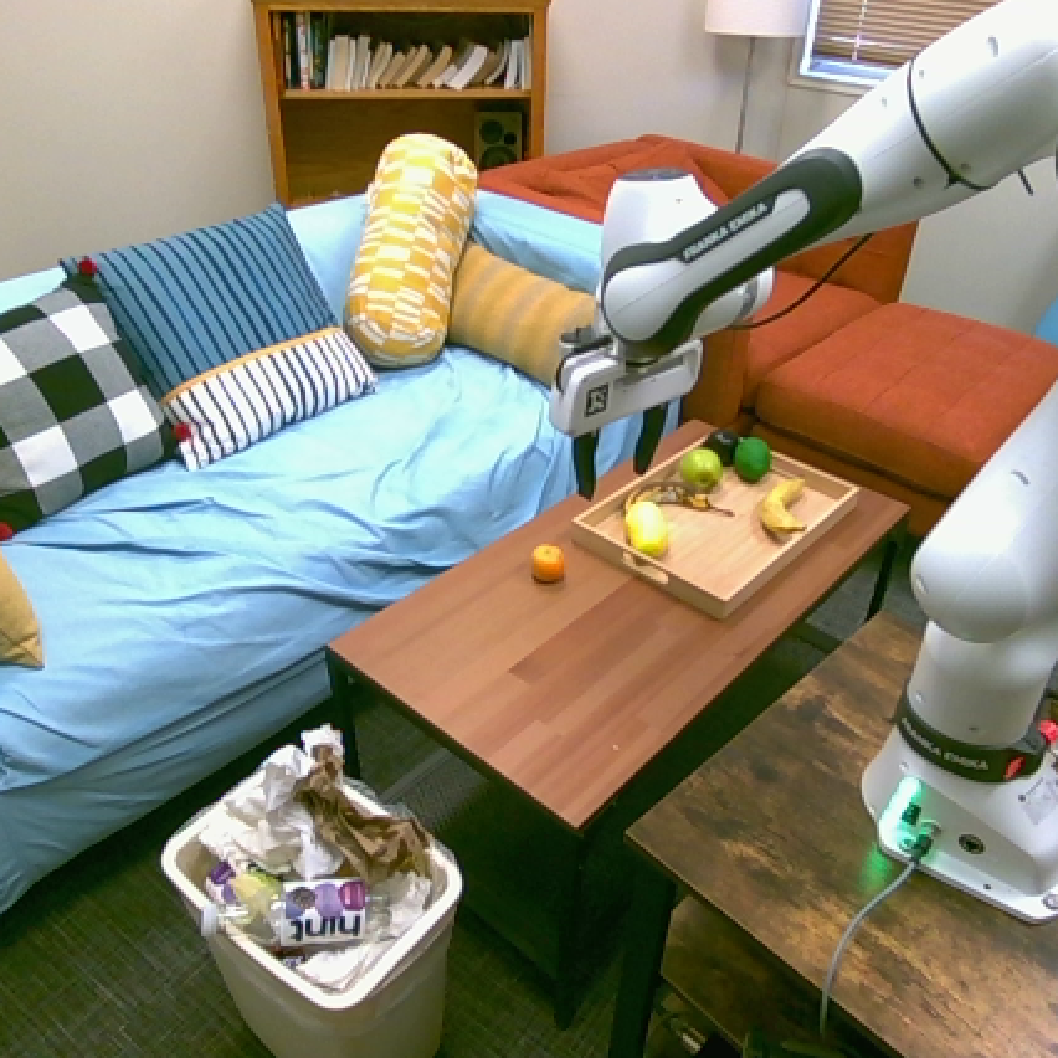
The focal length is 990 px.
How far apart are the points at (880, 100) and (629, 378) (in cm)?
39.0
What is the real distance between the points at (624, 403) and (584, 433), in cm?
5.4
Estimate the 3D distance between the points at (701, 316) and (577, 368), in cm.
16.8
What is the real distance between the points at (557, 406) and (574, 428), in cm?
3.0
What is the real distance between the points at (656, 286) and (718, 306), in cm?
7.5
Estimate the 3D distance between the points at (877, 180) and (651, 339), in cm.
22.1
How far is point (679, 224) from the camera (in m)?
0.928
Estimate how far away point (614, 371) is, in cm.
102.3
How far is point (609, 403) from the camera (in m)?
1.042
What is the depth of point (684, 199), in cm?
92.0
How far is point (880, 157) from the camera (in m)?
0.723
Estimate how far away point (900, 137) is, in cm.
71.3
